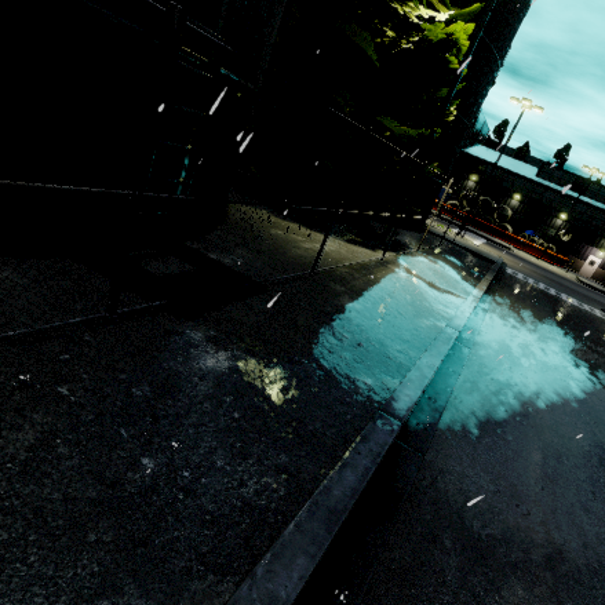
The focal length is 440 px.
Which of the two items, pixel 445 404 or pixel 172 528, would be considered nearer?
pixel 172 528

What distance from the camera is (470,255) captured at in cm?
2598

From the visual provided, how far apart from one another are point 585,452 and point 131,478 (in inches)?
274

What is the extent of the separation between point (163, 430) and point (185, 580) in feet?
4.80

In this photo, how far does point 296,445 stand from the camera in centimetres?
476

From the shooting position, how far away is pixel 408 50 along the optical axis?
1484 centimetres

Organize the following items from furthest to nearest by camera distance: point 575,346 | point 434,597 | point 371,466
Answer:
point 575,346
point 371,466
point 434,597

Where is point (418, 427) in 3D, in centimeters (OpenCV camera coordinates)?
(151, 165, 551)

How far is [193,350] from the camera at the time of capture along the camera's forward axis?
5.27 m

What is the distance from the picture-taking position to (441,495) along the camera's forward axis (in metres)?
4.52

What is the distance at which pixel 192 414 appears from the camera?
452 centimetres

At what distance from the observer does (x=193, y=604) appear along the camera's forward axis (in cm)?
287

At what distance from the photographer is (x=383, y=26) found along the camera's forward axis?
14459mm

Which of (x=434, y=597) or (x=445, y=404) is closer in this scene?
(x=434, y=597)

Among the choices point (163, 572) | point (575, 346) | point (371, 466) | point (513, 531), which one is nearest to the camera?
point (163, 572)

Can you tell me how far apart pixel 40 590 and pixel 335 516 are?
1.98m

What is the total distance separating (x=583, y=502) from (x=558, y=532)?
1.12 m

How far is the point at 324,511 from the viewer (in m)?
3.36

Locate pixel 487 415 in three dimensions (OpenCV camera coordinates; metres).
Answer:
(2.97, 1.84, 6.77)

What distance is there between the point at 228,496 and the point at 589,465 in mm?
5863

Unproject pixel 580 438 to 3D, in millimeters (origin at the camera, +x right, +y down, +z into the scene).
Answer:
(4901, 2415, 7274)

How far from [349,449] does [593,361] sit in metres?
12.4

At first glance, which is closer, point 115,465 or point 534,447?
point 115,465
